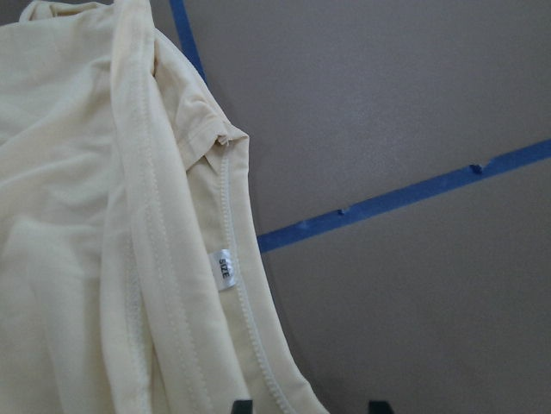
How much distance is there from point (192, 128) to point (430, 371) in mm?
172

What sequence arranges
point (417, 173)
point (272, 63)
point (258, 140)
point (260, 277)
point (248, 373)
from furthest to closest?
point (272, 63), point (258, 140), point (417, 173), point (260, 277), point (248, 373)

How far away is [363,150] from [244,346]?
124 mm

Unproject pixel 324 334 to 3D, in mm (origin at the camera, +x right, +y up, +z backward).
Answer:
(23, -61, -190)

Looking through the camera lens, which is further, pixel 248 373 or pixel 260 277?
pixel 260 277

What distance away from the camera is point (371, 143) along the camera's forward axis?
9.03 inches

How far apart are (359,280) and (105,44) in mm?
223

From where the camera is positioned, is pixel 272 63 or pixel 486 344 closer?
pixel 486 344

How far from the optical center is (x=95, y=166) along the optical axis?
0.774 feet

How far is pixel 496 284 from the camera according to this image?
188mm

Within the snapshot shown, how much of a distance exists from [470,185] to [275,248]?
109 millimetres

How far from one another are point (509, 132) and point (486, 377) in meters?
0.130

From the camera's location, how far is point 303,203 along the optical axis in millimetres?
220

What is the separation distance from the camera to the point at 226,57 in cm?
27.2

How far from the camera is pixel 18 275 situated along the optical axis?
0.702ft

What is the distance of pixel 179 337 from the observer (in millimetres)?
173

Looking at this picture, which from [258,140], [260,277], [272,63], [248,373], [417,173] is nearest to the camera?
[248,373]

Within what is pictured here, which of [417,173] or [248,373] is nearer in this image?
[248,373]

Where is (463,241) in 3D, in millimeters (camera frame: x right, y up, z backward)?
(93, -18, -199)

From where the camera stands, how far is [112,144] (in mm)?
238

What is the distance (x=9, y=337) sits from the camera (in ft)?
0.681

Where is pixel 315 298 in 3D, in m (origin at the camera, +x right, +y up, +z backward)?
(0.019, -0.046, -0.197)

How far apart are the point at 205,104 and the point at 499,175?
166 millimetres
